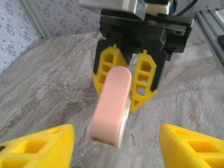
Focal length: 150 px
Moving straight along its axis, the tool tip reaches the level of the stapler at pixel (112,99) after 3.3 centimeters.
